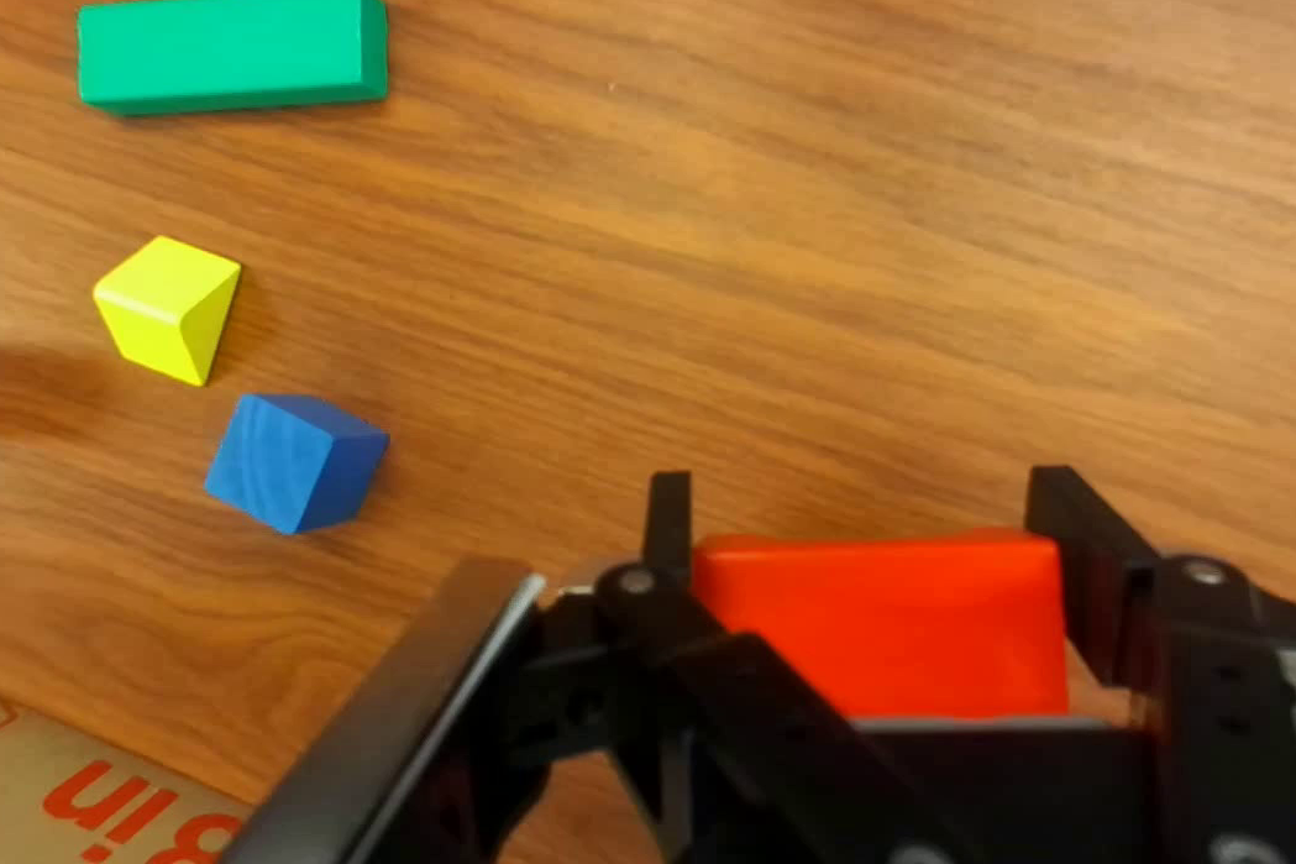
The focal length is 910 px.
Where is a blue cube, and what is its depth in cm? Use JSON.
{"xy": [297, 460], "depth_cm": 24.1}
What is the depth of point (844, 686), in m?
0.149
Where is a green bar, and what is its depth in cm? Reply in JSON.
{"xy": [274, 46], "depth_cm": 25.8}
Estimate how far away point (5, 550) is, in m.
0.289
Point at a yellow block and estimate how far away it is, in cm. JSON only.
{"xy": [164, 297], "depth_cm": 26.1}
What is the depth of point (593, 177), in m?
0.257
